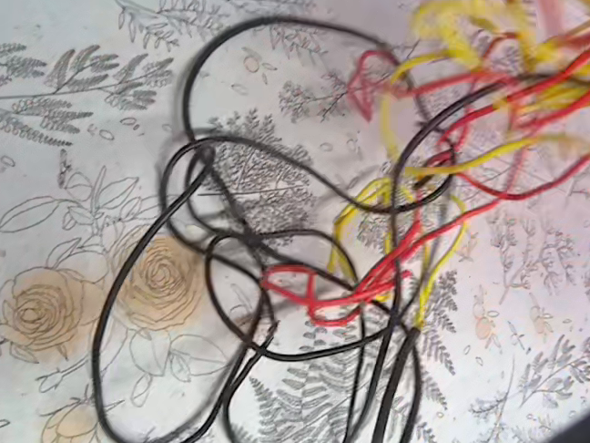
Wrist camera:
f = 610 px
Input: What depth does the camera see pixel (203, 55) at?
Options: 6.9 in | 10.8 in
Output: 10.8 in
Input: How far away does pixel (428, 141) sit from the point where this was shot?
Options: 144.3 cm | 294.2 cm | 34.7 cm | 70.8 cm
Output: 34.7 cm
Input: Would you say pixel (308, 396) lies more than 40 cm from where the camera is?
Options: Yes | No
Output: No
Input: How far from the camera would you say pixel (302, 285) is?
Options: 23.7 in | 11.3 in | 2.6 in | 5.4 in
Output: 11.3 in
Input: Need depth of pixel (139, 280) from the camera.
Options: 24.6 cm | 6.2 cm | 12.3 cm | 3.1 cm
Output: 24.6 cm
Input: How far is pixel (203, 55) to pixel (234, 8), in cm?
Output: 3.0 cm.
